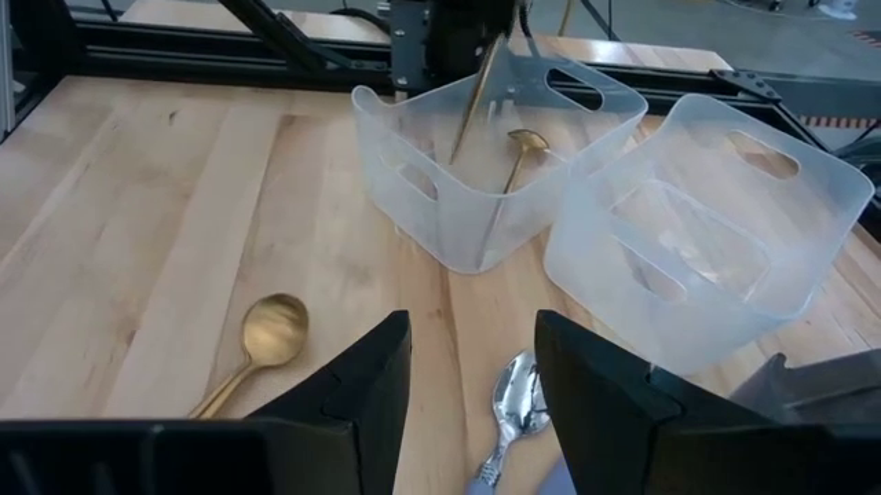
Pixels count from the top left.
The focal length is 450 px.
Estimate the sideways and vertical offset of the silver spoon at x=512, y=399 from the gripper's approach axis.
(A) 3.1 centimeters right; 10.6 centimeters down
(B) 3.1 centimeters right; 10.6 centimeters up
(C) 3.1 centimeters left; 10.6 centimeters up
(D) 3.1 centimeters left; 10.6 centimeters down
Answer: A
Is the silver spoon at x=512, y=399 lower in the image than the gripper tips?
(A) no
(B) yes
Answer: B
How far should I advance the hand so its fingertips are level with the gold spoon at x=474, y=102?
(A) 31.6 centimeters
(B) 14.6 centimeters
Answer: A
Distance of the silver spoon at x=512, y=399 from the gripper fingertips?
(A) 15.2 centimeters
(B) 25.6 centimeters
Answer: A
